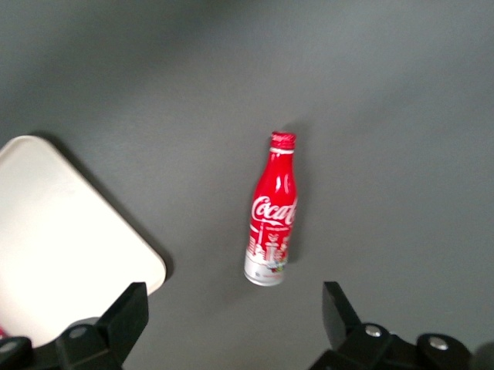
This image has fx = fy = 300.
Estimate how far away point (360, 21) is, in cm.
31.7
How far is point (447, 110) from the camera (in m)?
0.340
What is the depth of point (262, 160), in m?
0.364
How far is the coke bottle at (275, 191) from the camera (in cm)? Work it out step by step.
Physical size ≈ 18.6 cm
Edges: (263, 286), (284, 132)
Size in the image = sqrt((284 - 263)^2 + (286 - 132)^2) = 155 px
Distance = focal length * physical size / size in the image = 300 * 18.6 / 155 = 36.0 cm
